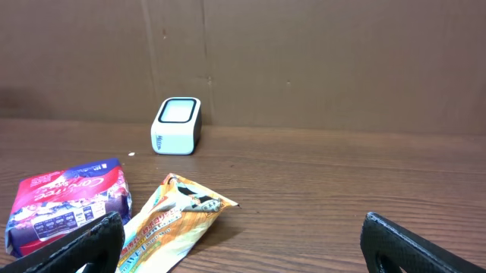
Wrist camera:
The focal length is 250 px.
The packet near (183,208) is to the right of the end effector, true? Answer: No
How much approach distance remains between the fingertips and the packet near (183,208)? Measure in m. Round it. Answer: 0.16
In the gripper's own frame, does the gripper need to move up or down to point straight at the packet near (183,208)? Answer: down
